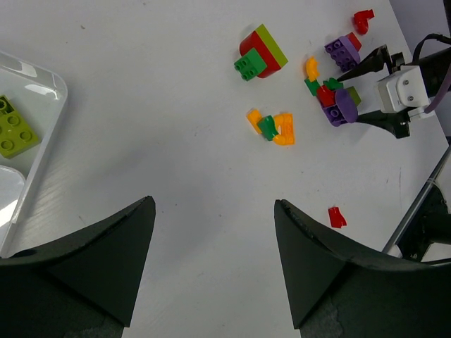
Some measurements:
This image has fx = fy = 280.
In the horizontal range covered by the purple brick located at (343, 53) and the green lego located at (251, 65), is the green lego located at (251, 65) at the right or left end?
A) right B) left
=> B
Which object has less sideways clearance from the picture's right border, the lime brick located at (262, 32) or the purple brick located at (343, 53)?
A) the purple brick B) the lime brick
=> A
